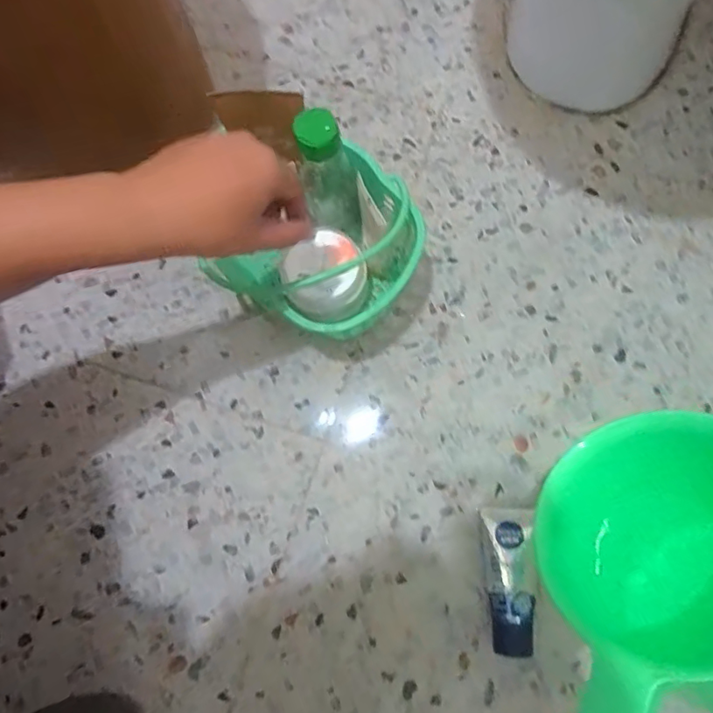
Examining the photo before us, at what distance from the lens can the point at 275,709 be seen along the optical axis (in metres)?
0.48

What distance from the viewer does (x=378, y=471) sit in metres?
0.51

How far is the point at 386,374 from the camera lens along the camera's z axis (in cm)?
52.7

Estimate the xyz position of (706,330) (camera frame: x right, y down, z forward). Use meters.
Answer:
(0.364, -0.027, 0.509)

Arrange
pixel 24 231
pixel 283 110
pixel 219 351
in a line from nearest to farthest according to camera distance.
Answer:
pixel 24 231 < pixel 283 110 < pixel 219 351

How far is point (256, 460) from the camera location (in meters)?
0.52

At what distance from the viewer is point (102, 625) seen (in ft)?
1.65

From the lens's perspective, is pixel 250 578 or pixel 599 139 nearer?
pixel 250 578

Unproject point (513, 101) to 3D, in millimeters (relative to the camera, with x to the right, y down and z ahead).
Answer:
(188, -305, 583)

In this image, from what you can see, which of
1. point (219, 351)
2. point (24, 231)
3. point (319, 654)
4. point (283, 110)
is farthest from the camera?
point (219, 351)

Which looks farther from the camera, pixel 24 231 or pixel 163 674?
pixel 163 674

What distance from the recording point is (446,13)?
2.003 feet

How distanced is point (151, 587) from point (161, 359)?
8.29 inches

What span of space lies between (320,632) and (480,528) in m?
0.17

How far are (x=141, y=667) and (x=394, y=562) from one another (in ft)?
0.77

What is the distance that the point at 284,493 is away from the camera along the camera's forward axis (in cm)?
51.4

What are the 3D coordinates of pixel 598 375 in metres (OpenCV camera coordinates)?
(0.246, 0.019, 0.508)

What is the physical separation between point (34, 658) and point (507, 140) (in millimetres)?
686

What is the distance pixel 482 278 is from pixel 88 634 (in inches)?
19.45

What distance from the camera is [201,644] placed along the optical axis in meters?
0.49

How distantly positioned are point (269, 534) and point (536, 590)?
246 millimetres

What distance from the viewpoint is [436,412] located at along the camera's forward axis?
0.52 metres

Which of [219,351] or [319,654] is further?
[219,351]
